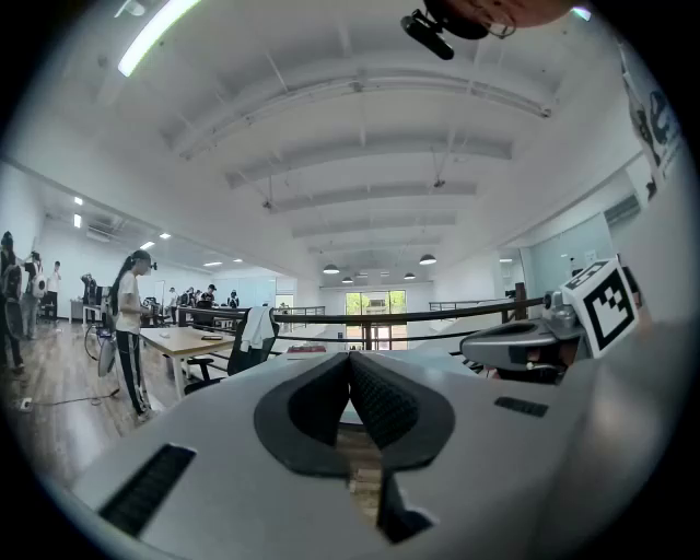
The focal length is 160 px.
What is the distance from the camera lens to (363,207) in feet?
14.515

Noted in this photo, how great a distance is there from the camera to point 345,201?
153.63 inches

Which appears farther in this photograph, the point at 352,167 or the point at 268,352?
the point at 352,167

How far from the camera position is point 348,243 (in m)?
6.245

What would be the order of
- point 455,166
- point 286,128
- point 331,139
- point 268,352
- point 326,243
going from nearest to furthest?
point 268,352
point 286,128
point 331,139
point 455,166
point 326,243

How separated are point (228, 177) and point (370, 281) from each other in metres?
5.746

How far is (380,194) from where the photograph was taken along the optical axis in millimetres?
3770

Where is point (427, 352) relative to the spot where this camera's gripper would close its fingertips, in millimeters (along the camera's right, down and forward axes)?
(552, 502, 930)

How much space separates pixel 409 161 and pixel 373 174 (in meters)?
0.812

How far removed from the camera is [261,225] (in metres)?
4.044

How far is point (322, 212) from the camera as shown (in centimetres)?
460.5

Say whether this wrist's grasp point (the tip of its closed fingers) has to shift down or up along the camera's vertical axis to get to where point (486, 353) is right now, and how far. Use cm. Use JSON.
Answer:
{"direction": "down", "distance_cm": 2.7}

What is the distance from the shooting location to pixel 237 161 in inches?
92.06

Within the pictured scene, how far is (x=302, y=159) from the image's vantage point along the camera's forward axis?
98.93 inches

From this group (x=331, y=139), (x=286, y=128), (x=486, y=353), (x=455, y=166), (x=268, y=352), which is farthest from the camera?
(x=455, y=166)

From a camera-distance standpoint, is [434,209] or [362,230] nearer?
[434,209]

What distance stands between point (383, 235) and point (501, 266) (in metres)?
3.868

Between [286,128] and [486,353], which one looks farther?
[286,128]

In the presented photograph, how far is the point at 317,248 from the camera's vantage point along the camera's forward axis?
6391 mm

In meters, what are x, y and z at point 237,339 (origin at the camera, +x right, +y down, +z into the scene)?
(-1.017, 0.600, 1.295)

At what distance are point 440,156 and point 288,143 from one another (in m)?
2.831

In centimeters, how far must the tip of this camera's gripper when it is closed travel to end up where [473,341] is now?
13.7

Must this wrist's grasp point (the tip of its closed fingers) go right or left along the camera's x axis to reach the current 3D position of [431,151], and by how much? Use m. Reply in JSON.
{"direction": "right", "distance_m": 1.416}

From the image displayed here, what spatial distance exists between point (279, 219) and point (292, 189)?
142.7cm

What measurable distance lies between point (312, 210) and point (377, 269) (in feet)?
11.941

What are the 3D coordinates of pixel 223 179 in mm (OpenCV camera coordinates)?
(-2574, -1966, 2638)

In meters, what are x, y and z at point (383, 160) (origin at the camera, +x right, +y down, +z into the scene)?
(0.690, -2.254, 2.816)
